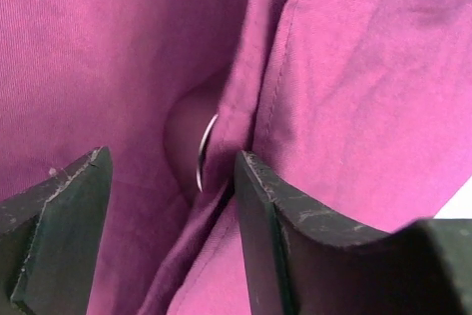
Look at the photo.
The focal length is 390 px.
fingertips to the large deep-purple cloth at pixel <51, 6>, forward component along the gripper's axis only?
43 mm in the pointing direction.

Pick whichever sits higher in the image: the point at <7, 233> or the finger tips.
In the image, the finger tips appear higher than the point at <7, 233>.

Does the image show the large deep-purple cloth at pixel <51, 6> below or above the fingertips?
In the image, the large deep-purple cloth at pixel <51, 6> is above the fingertips.

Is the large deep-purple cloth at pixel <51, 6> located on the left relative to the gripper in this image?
Yes.

